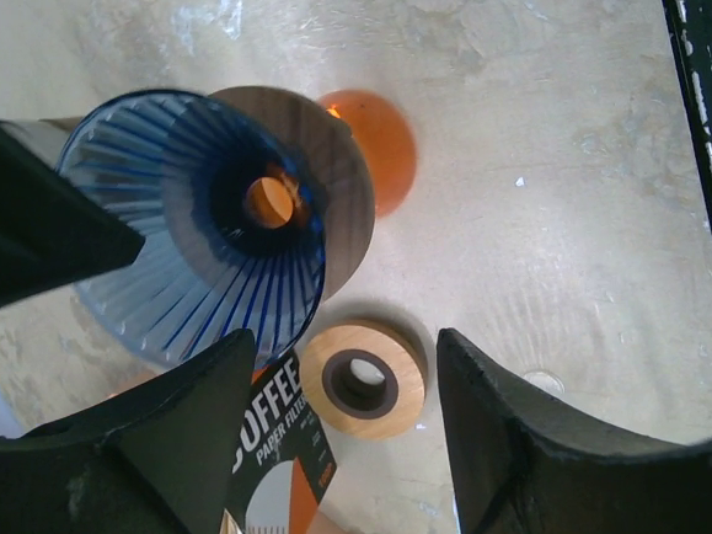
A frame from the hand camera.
**Question:** Where along the depth axis is point (710, 348), counting from the camera?
**Answer:** About 0.302 metres.

**Question:** Where along the depth axis is point (594, 421), counting from the camera?
**Answer:** About 0.083 metres.

**Question:** Where along the depth axis is point (577, 374), counting from the camera?
**Answer:** About 0.335 metres.

**Question:** Where along the depth axis is point (531, 223), counting from the camera?
**Answer:** About 0.310 metres.

